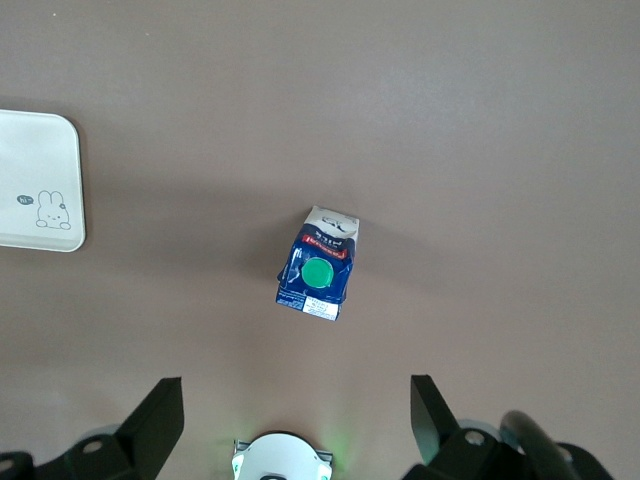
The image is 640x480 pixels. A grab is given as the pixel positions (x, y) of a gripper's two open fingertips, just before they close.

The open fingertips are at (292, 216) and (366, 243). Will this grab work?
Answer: No

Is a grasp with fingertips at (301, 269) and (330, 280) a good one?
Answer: No

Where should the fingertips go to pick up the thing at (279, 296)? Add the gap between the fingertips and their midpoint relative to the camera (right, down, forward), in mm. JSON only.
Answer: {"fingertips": [[278, 260], [353, 285]], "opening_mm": 90, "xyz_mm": [-7, 36, 444]}

